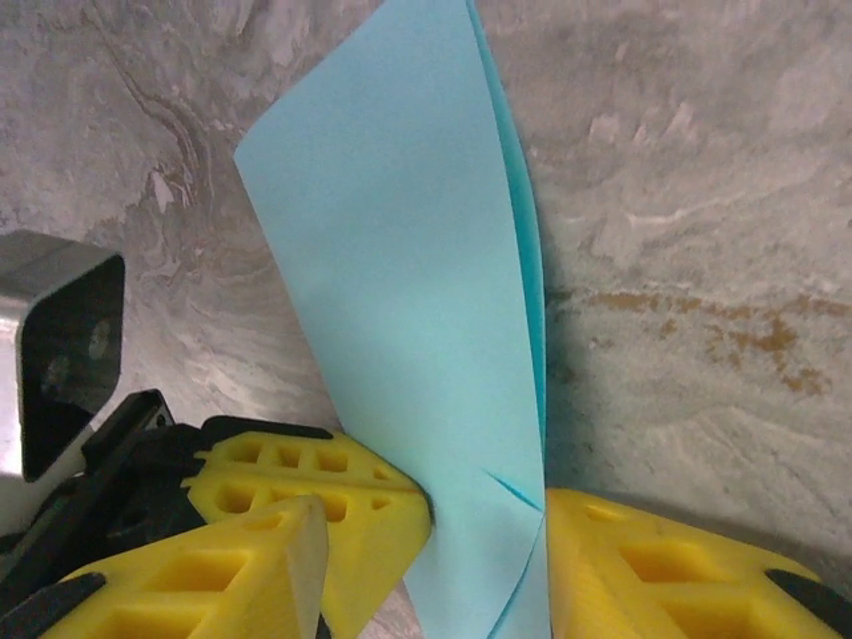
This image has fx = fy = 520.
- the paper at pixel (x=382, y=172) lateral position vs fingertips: 0.4 inches left
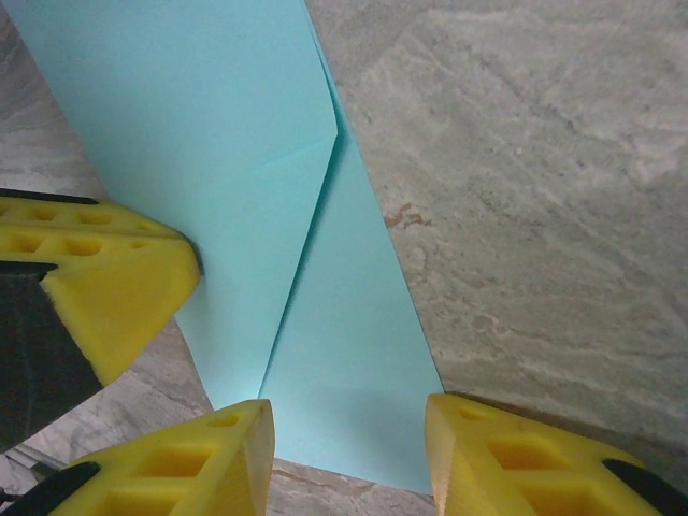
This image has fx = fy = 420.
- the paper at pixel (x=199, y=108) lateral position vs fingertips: 1.4 inches left
